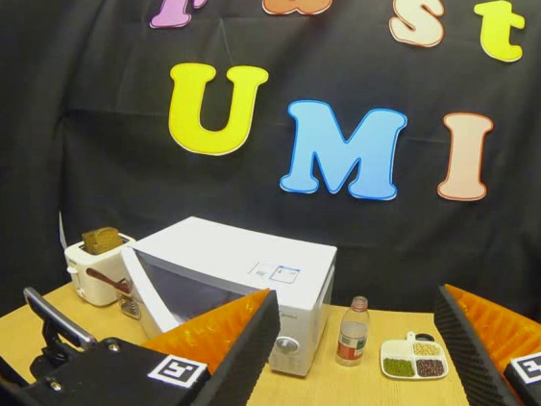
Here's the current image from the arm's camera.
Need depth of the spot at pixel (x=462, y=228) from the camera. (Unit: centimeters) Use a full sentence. The range from the camera to the spot at pixel (x=462, y=228) is 79.7 cm.
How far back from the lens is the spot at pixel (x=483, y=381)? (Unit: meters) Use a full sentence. The camera is separated from the spot at pixel (x=483, y=381) by 0.067 m.
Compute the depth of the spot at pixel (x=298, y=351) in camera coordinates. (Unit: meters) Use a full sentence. The spot at pixel (x=298, y=351) sits 0.505 m from the camera.
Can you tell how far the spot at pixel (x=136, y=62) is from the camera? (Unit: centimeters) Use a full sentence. Along the camera's viewing axis, the spot at pixel (x=136, y=62) is 90.1 cm out.
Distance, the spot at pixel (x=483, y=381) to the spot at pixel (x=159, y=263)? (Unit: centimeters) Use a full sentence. The vector from the spot at pixel (x=483, y=381) to the spot at pixel (x=159, y=263) has a length of 59.9 cm.
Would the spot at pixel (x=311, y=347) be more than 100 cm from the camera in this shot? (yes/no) no
